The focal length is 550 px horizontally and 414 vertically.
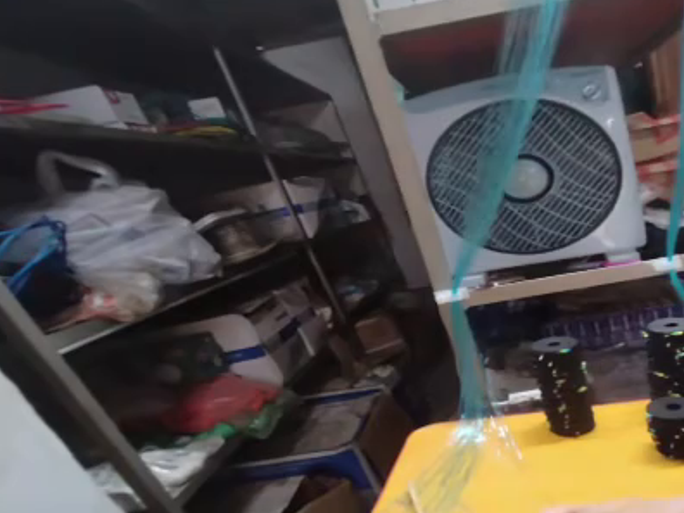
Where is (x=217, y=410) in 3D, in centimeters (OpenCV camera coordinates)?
(-25.9, 44.0, 125.0)

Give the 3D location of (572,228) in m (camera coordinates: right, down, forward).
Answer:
(0.322, -0.059, 0.747)

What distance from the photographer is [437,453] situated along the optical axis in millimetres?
631

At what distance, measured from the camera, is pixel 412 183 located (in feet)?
2.368

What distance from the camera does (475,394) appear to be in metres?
0.689

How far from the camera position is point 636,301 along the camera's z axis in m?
0.912

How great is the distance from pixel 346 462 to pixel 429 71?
110.3cm

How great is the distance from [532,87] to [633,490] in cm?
52.4

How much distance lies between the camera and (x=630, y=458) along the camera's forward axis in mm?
496

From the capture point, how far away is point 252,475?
1.402m

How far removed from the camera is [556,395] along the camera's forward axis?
1.883 feet

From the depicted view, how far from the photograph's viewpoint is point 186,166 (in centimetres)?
243.9

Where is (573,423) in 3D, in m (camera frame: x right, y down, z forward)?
(0.265, 0.258, 0.577)

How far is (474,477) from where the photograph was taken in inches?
21.55
